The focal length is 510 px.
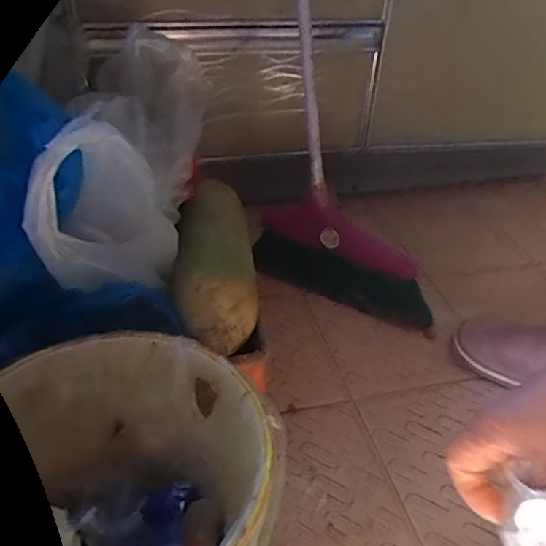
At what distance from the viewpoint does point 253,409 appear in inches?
13.21

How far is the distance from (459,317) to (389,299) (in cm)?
10.3

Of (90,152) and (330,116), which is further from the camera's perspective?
(330,116)

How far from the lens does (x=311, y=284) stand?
728 mm

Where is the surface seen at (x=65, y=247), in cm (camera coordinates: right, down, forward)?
(-13.5, -1.7, 33.4)

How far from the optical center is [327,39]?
0.754m

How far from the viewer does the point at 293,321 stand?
68.7 centimetres

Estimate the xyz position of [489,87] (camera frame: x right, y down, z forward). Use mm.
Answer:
(376, -321, 892)

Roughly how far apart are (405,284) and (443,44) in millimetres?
413

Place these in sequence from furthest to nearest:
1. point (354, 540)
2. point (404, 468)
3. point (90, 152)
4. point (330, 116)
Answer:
1. point (330, 116)
2. point (404, 468)
3. point (354, 540)
4. point (90, 152)

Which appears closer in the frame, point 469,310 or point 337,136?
point 469,310

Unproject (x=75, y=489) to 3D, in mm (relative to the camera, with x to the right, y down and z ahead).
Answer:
(-153, 167, 397)

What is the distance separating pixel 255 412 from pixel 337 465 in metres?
0.241

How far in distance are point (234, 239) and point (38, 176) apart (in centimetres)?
21.9

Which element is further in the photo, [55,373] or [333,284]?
[333,284]

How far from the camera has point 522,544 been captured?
0.250 metres

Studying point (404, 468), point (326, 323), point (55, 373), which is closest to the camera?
point (55, 373)

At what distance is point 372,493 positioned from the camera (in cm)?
51.1

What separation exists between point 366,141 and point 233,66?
259 millimetres

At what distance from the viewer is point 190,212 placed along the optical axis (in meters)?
0.488

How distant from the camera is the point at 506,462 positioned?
0.871 feet

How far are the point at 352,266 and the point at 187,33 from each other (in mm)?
393

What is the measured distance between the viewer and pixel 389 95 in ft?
2.761
